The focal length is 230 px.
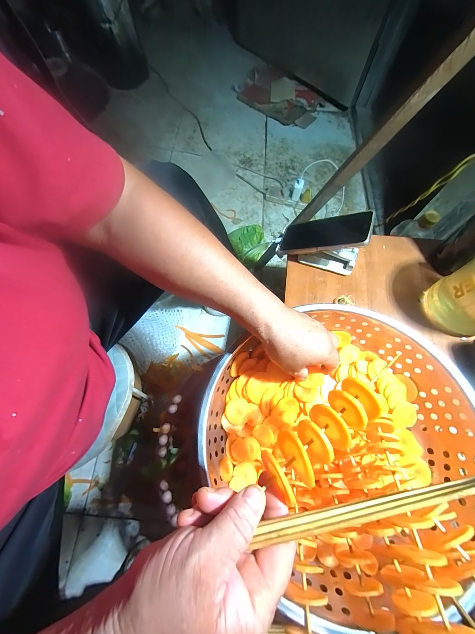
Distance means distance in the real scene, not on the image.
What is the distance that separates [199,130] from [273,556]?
4.282 ft

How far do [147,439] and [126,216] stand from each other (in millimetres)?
531

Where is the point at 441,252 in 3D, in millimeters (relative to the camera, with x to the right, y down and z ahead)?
(396, -124, 449)

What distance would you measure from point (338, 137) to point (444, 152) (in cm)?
48.9

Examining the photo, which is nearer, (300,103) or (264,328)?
(264,328)

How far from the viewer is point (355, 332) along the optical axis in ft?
1.19

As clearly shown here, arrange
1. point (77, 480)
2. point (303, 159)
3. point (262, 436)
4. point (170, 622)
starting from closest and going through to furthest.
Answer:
point (170, 622), point (262, 436), point (77, 480), point (303, 159)

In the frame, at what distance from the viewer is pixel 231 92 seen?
109.2cm

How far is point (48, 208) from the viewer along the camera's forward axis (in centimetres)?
16.5

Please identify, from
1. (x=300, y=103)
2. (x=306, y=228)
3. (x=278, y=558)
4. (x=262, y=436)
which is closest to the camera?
(x=278, y=558)

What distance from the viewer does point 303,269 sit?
0.48 m

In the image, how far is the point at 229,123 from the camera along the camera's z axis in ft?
3.41

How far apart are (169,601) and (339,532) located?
0.20 m

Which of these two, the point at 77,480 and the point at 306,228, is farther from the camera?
the point at 77,480

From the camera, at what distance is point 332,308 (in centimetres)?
33.7

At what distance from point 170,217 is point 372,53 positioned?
4.620 feet

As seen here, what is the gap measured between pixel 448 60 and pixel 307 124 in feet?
3.43

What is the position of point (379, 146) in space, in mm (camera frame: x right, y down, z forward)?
(192, -230, 312)

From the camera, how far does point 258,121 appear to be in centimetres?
104.3

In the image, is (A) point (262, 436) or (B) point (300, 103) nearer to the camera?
(A) point (262, 436)

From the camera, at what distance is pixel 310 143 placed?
3.362 feet

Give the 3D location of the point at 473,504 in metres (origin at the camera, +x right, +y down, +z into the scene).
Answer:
(0.266, 0.211, 0.260)

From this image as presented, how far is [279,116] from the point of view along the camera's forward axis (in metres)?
1.05
